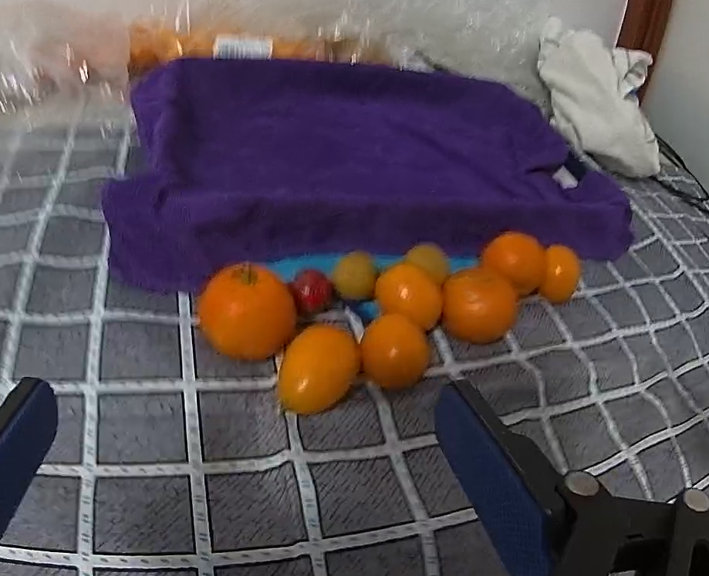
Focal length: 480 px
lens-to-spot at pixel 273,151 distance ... 323 millimeters.
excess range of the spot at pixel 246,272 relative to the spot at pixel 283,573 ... 55 millimeters.
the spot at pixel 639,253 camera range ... 347 millimeters.
